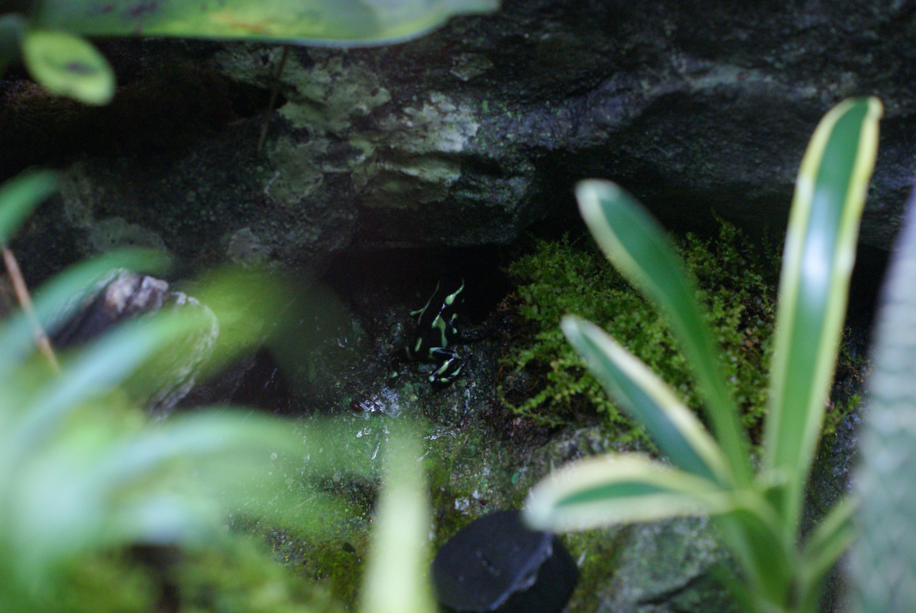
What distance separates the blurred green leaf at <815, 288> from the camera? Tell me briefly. Measured from the camera, the blurred green leaf at <815, 288> is 151 mm away.
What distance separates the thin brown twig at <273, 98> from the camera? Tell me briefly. Measured from the camera, the thin brown twig at <273, 98> is 227 mm away.
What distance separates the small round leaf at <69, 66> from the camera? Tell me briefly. Measured from the camera, the small round leaf at <69, 66> is 162 mm away.
